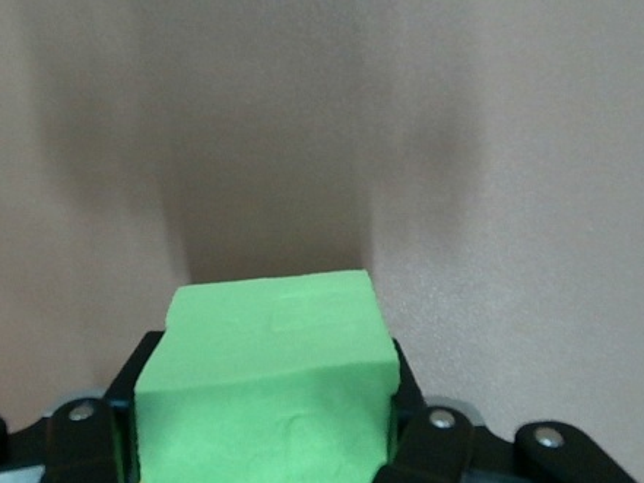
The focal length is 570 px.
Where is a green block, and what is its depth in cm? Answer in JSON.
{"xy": [266, 387], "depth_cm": 12.0}
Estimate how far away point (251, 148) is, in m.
0.188
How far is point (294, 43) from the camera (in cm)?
18.1
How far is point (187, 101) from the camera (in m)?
0.188
